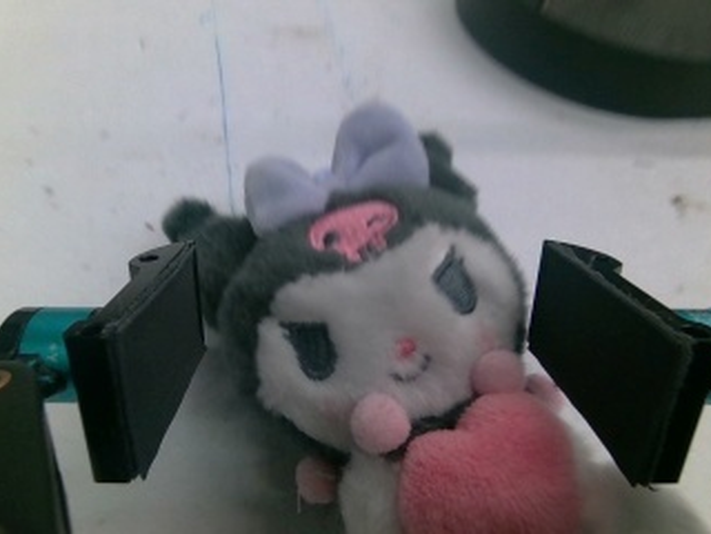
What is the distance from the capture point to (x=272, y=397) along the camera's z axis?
83mm

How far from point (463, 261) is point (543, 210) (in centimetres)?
10.2

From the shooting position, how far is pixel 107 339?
6.2 cm

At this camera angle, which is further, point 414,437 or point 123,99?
point 123,99

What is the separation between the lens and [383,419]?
0.247ft

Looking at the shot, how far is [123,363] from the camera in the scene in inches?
2.54

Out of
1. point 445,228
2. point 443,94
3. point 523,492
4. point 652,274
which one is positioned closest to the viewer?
point 523,492

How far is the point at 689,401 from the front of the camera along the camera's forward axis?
2.82 inches

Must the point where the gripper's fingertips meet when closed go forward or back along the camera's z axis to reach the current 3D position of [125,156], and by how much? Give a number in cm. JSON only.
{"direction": "forward", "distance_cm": 5.6}

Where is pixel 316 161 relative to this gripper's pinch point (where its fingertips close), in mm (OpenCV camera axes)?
(-17, -47, 67)

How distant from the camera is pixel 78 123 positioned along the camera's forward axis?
177mm

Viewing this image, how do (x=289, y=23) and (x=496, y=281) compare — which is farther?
(x=289, y=23)

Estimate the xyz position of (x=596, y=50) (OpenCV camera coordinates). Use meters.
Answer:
(0.098, -0.088, 0.201)

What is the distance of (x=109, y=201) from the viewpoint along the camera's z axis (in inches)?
6.24

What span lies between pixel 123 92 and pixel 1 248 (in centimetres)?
8.2

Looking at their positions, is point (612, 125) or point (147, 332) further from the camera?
point (612, 125)

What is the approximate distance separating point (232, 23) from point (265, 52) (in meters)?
0.027

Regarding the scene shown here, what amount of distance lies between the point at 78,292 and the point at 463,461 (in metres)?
0.119

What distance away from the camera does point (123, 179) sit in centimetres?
16.4

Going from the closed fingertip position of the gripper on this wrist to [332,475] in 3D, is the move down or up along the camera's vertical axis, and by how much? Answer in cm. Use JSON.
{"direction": "down", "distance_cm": 3.1}

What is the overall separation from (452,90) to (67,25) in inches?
6.93

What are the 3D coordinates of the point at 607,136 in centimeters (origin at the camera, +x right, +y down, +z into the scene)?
(10.7, -5.6, 21.2)

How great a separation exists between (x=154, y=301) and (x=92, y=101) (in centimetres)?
15.0

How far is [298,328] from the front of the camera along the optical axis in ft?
0.274

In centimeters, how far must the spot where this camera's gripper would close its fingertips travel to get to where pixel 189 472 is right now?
6.1

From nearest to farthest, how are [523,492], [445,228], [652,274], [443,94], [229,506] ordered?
1. [523,492]
2. [445,228]
3. [229,506]
4. [652,274]
5. [443,94]

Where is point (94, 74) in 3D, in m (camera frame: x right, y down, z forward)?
(-0.109, -0.080, 0.193)
